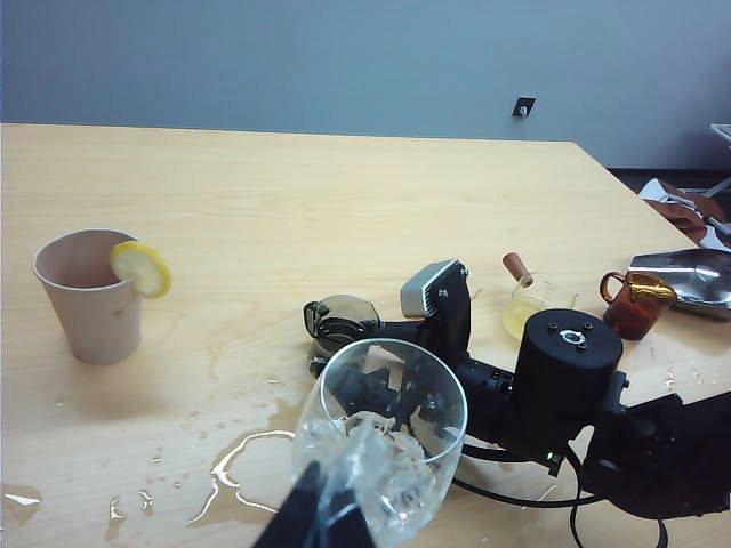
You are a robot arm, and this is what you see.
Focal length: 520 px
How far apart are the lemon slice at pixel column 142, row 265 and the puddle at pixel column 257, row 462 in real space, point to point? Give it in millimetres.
~171 mm

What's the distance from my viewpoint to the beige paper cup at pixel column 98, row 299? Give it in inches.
~15 in

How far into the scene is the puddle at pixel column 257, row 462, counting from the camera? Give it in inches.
~16 in

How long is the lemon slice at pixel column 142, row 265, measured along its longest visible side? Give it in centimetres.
~5 cm

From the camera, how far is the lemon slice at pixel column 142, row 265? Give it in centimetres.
~38 cm

